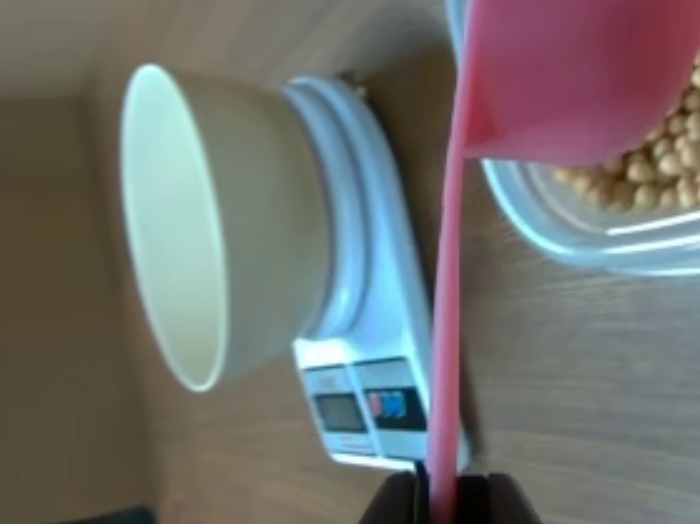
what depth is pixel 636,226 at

~18.5 cm

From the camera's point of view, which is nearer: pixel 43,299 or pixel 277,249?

pixel 277,249

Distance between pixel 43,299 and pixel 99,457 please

~22.3 cm

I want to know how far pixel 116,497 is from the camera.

~115.0 cm

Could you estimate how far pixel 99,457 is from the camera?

~115.0 cm

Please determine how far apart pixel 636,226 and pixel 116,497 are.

~108.3 cm

